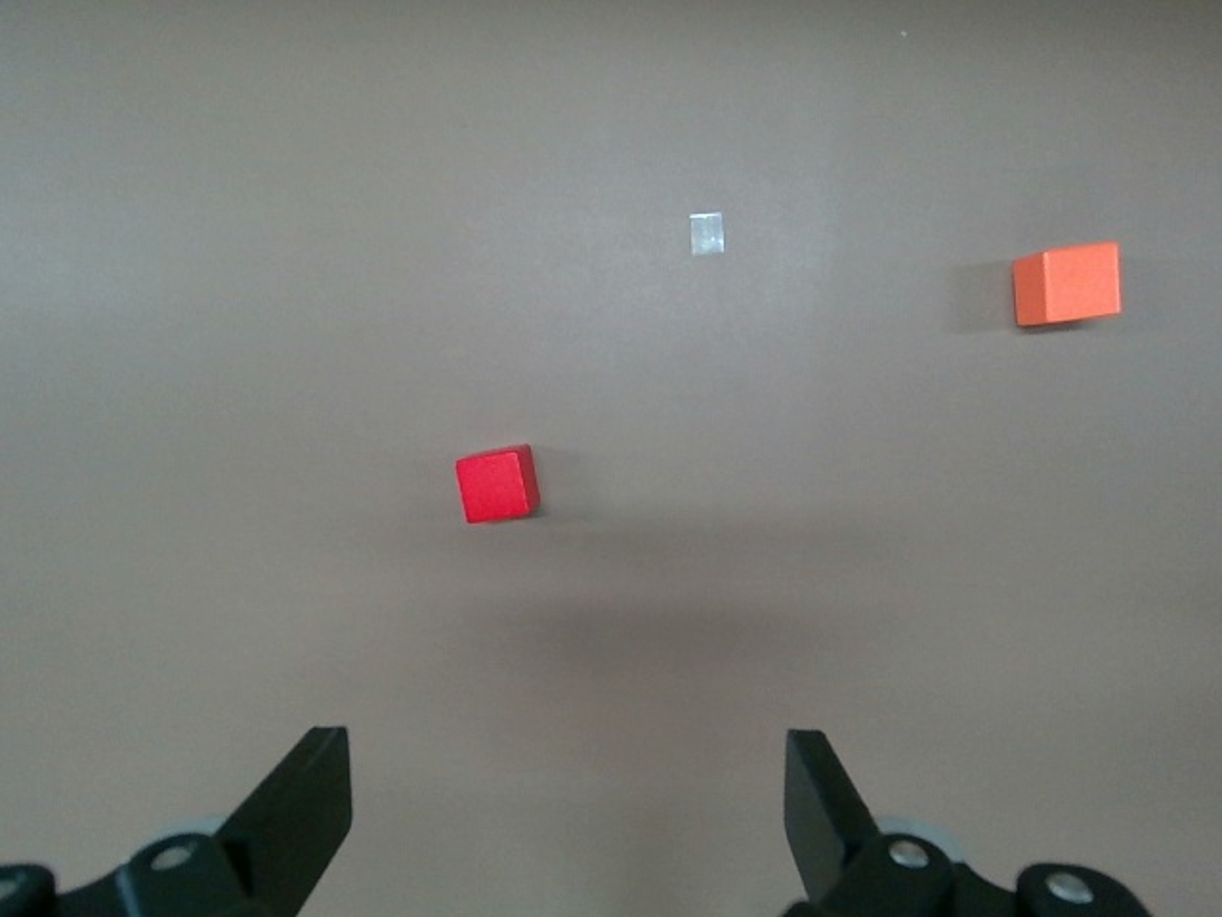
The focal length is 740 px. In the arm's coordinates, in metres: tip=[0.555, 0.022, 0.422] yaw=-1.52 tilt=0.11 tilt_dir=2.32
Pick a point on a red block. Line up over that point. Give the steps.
Red block: at (499, 486)
Where the gripper would land: (650, 458)
Error right in the image: about -0.111 m
Error up in the image: about -0.012 m
Image right, in the arm's axes = (cos(yaw), sin(yaw)) = (cos(-1.52), sin(-1.52)) = (0.051, -0.999)
Image up, in the arm's axes = (-sin(yaw), cos(yaw)) = (0.999, 0.051)
Move = error right * image right + error up * image up = -0.111 * (0.051, -0.999) + (-0.012) * (0.999, 0.051) = (-0.018, 0.110) m
Target = tip + move = (0.555, 0.022) + (-0.018, 0.110) = (0.537, 0.132) m
Distance to move = sqrt((-0.018)^2 + 0.110^2) = 0.111 m
Lined up to begin with (within 0.02 m)? 0.111 >= 0.02, so no
